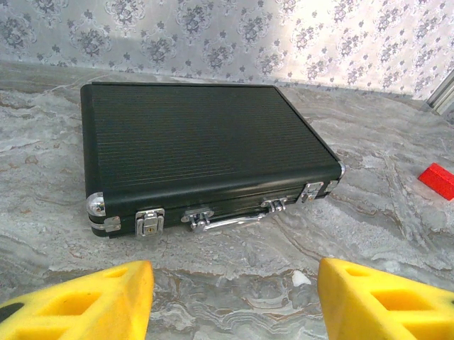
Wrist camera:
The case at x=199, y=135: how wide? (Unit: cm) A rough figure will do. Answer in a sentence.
My estimate is 29cm.
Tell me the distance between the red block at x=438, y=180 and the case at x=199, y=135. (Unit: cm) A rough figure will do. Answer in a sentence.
That's roughly 42cm.
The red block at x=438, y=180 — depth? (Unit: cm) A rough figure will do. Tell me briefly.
About 47cm.
